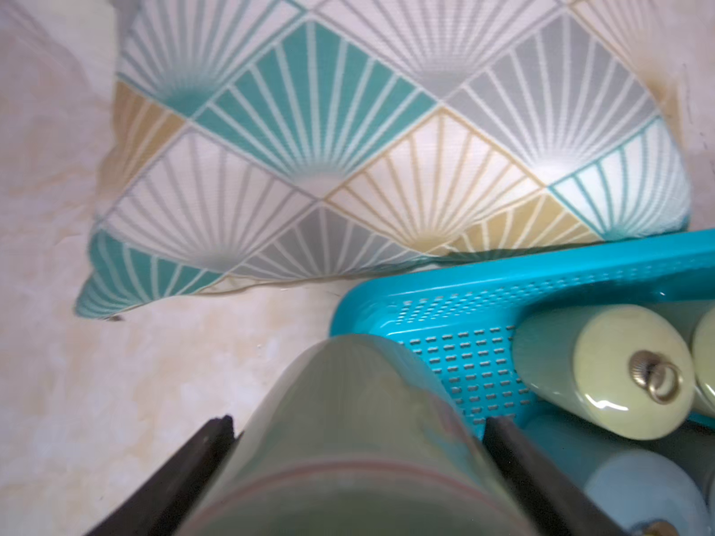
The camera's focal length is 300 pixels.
**how far is it the cushion near (341, 139) to the spot at pixel (65, 147)
(Unit: meters)**
About 0.330 m

**What's the camera depth reading for the cushion near (341, 139) (meters)?**
About 0.149 m

**Estimate the real-world distance between the spot at pixel (574, 228) and the spot at pixel (533, 422). (Unit: meters)**
About 0.175 m

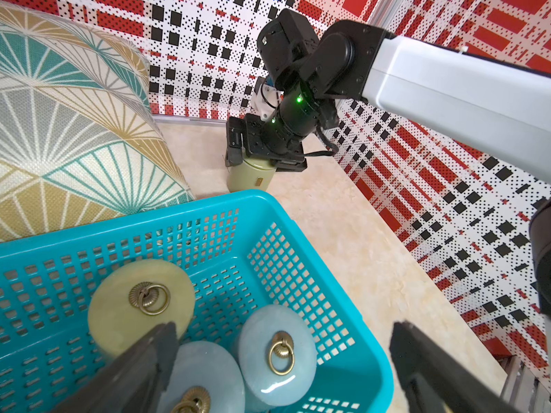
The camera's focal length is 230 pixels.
**how far is it the spot at pixel (72, 70) to the pale-green tea canister near (250, 175)
(Unit: meters)**
About 0.245 m

**What's the camera depth reading for the pale-green tea canister near (250, 175) (meters)?**
About 0.404 m

**Estimate the real-world distance between the spot at pixel (500, 275) and the spot at pixel (278, 53). (Unit: meters)**
About 0.612 m

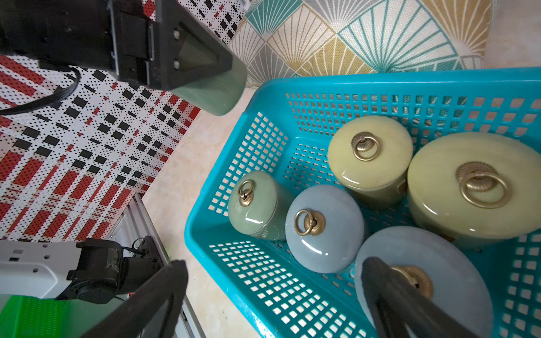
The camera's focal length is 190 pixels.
**how far is it the green tea canister near (215, 93) to the blue-grey canister near (424, 280)
(Unit: meters)**
About 0.232 m

**What's the camera depth reading for the basket near (380, 76) (meters)?**
About 0.201 m

**Estimate the real-world distance between the spot at pixel (177, 224) and the basket near (380, 76). (Unit: meters)**
About 0.480 m

